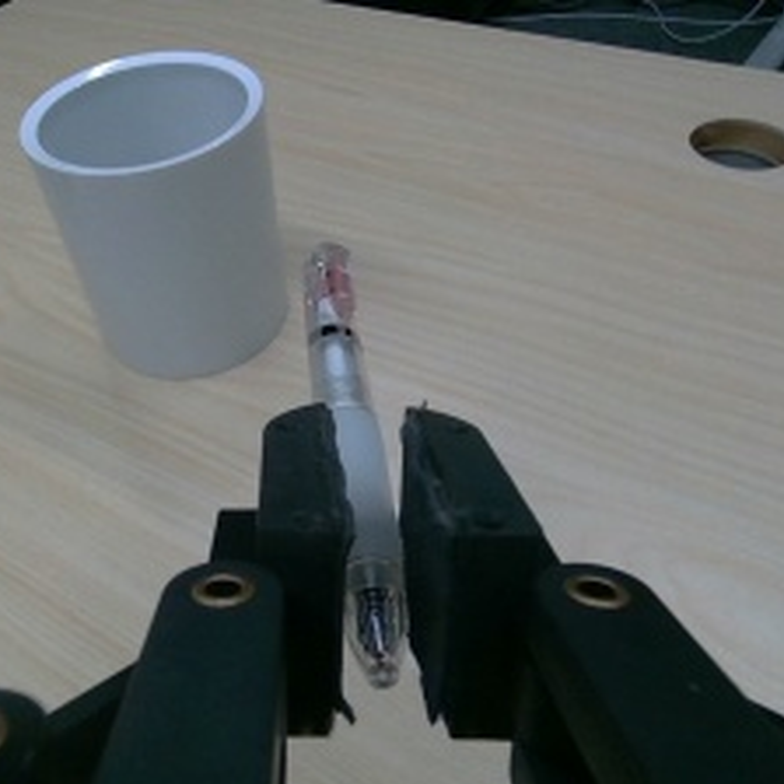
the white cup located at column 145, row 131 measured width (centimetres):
7.7
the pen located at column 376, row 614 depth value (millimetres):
91
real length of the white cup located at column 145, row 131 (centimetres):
12.2
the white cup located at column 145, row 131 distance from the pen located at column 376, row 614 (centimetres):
26.9
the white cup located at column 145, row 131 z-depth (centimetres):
30.8
